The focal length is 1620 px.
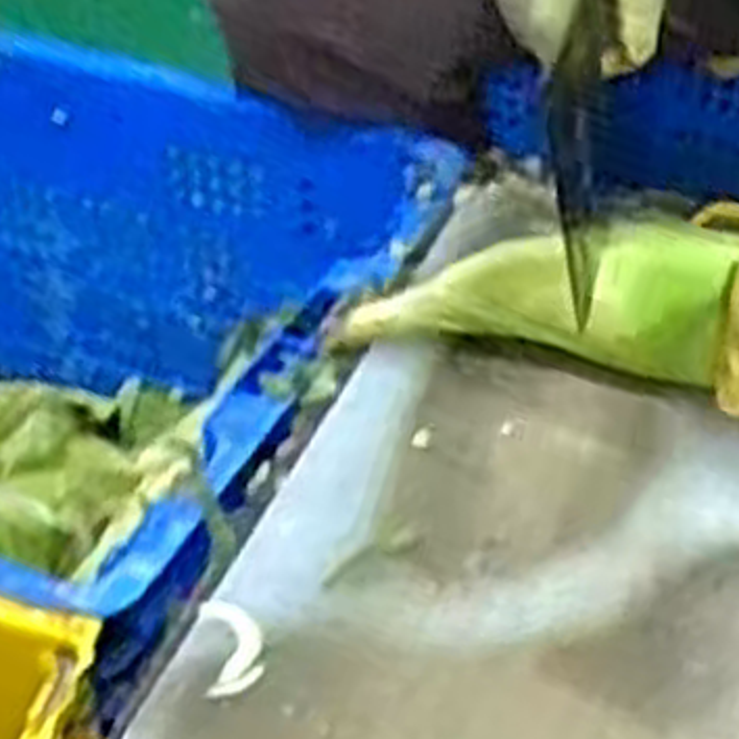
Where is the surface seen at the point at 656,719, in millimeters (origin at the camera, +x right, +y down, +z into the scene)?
(115, 139, 634)

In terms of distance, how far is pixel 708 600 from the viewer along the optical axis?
2.224 feet

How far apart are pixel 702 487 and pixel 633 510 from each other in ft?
0.109

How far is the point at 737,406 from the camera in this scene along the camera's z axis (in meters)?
0.721

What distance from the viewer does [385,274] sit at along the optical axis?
863 millimetres

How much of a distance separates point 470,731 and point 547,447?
0.173 m

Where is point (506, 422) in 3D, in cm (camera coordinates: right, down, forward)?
(6.5, 2.5, 76.6)

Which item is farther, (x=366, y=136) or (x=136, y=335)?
(x=136, y=335)

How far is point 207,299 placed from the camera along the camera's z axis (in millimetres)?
1245

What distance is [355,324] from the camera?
0.816 metres

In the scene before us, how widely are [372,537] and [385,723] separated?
0.364 ft

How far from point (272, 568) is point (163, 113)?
1.919 ft

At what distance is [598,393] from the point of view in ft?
2.539

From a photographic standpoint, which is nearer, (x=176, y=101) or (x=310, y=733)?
(x=310, y=733)

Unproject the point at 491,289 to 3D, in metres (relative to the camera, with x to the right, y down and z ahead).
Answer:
(0.059, -0.039, 0.790)

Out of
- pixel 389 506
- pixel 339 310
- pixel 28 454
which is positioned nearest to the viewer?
pixel 389 506

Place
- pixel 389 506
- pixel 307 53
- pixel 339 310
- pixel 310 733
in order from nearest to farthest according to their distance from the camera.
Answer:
pixel 310 733 → pixel 389 506 → pixel 339 310 → pixel 307 53

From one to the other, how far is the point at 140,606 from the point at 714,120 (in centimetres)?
58.8

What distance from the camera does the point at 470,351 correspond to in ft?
2.586

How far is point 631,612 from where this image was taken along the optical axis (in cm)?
67.4

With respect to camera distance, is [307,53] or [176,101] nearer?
[307,53]

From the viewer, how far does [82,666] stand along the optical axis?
692 mm

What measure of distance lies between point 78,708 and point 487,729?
0.181m
